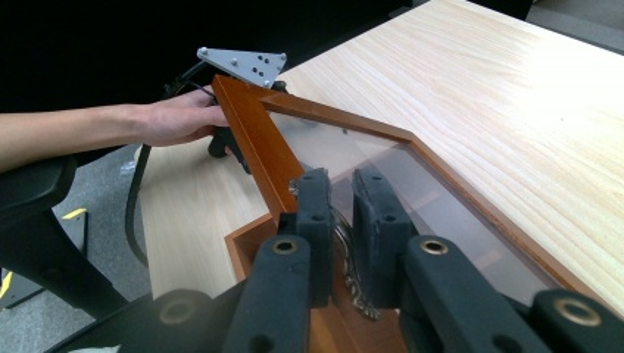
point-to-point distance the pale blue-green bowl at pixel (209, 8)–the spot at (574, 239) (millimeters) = no pale blue-green bowl in view
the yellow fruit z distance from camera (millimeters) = no yellow fruit in this image
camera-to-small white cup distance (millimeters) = not in frame
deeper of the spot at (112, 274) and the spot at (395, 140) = spot at (112, 274)
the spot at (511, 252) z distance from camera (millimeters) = 247
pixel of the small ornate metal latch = (346, 255)
